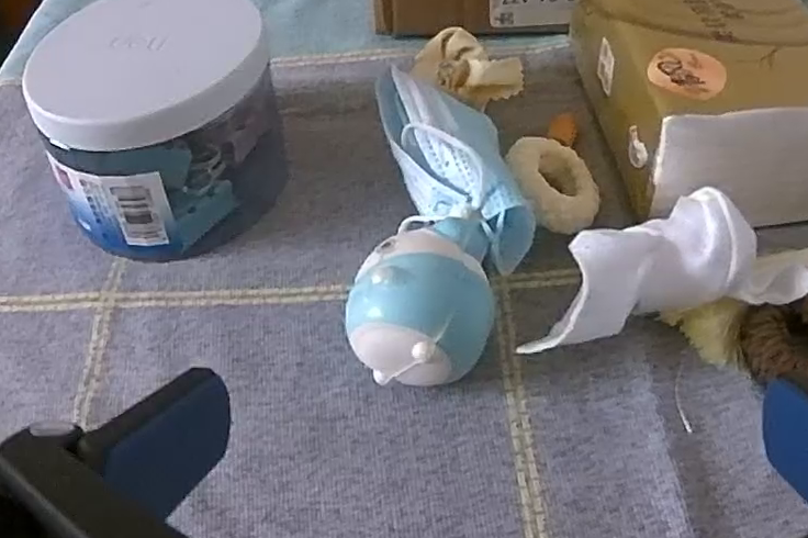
At a 9.6 cm opening, is the blue-white round toy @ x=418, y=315 too wide for the gripper fingers?
A. No
B. Yes
-> A
State whether the white-lidded jar lies to the right or left of the blue-white round toy as seen in the image.
A. right
B. left
-> B
The blue-white round toy stays where it is. Does the white-lidded jar need to move up or down in the image to get there?
A. up
B. down
-> B
